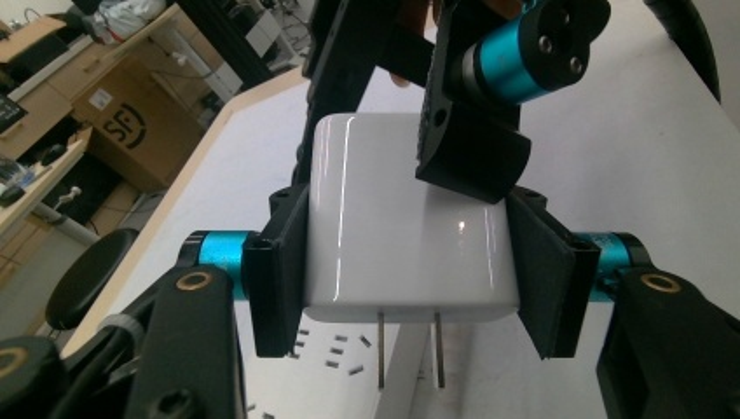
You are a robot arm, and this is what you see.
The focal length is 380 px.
The power strip at (x=316, y=383) and the glossy white plastic charger block at (x=409, y=257): which one is nearer to the camera?
the glossy white plastic charger block
I'm about to grab the glossy white plastic charger block at (x=409, y=257). How wide is it?
48 mm
